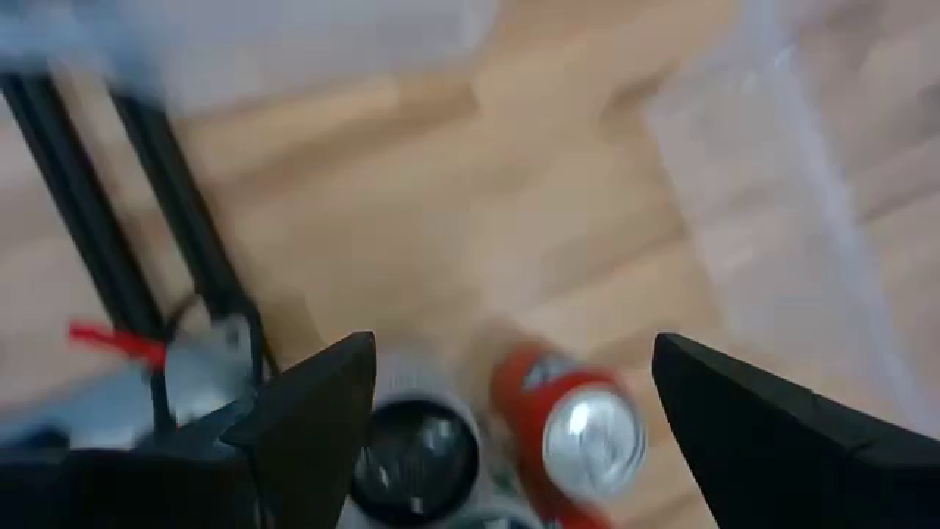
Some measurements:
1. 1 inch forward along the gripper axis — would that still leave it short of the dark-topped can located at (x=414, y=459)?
Yes.
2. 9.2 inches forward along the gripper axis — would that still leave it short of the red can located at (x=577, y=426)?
No.
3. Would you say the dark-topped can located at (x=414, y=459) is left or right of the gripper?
left
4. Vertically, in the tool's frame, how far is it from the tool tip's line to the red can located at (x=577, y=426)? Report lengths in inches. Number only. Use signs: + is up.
-3.8
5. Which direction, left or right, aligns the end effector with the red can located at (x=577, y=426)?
right
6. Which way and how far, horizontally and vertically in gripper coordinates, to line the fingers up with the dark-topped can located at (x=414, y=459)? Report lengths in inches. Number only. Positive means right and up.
(-1.4, -3.4)
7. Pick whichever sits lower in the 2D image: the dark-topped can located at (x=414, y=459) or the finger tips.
The dark-topped can located at (x=414, y=459).
